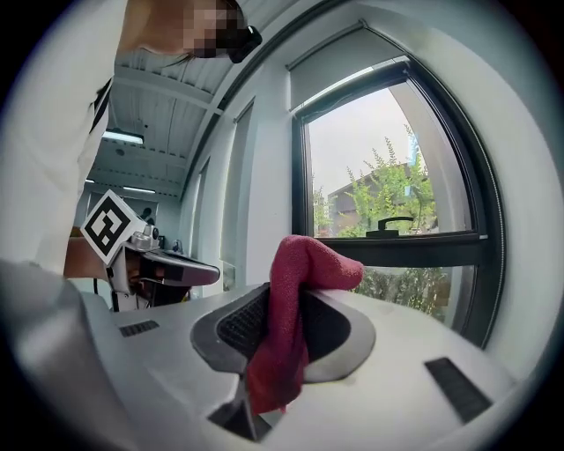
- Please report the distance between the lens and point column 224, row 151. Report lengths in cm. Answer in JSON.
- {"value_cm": 128.9}
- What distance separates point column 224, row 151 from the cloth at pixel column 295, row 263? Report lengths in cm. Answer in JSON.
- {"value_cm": 159.7}
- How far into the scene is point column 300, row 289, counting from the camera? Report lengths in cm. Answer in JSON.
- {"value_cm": 9.5}
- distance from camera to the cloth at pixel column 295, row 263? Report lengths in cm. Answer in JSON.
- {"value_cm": 9.6}
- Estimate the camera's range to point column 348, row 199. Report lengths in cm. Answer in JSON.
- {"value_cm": 60.3}
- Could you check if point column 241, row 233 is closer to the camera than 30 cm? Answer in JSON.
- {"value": false}
